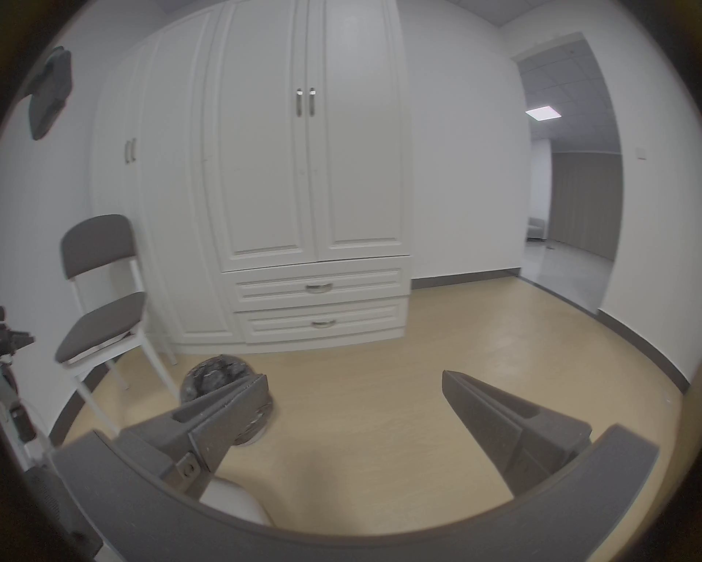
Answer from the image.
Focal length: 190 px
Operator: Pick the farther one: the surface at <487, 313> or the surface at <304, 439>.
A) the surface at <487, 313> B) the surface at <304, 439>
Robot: A)
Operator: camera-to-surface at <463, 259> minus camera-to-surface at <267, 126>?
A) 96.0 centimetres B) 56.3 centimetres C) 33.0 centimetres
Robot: A)
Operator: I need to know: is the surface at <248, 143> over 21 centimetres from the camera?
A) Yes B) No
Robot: A)
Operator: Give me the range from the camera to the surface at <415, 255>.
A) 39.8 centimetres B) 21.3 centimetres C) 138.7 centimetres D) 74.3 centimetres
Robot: C)
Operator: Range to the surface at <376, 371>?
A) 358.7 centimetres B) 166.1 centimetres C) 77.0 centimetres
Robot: C)
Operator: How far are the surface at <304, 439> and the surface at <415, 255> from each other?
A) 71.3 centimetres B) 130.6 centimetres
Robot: B)
